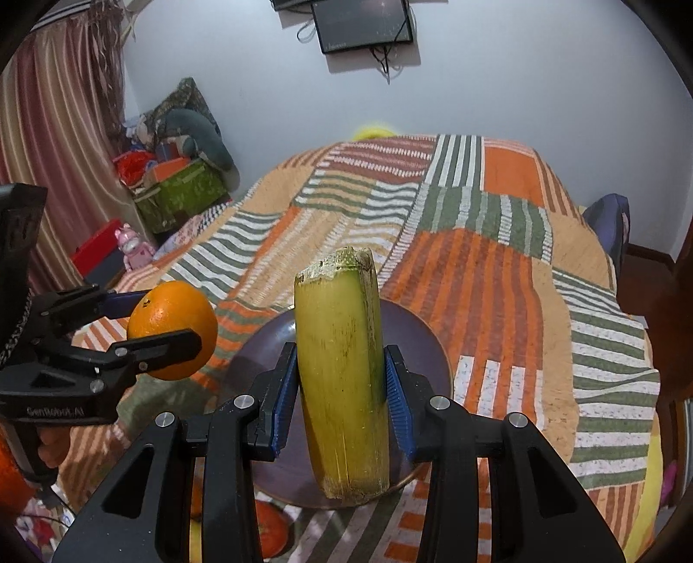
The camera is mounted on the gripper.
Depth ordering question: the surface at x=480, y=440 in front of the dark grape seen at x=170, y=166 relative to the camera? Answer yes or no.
not found
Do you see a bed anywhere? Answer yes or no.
yes
